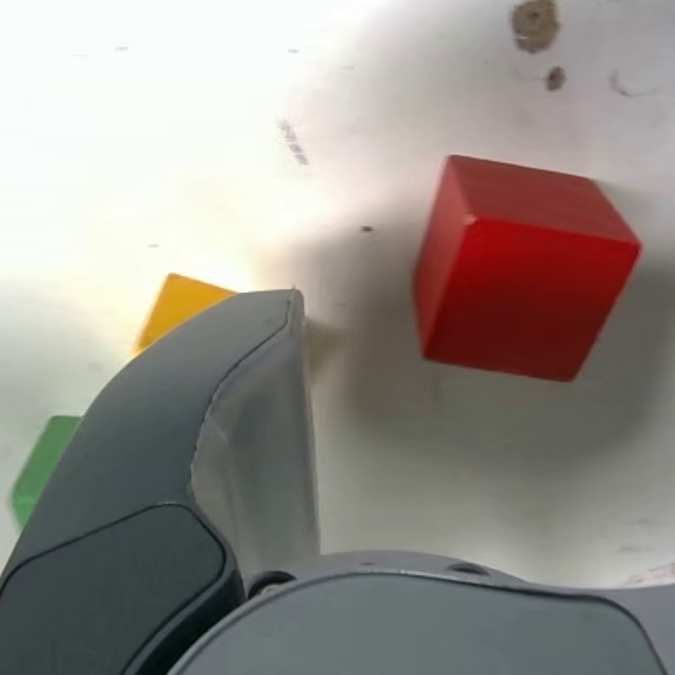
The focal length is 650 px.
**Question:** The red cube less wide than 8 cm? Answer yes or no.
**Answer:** Yes

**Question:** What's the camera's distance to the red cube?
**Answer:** About 14.5 cm

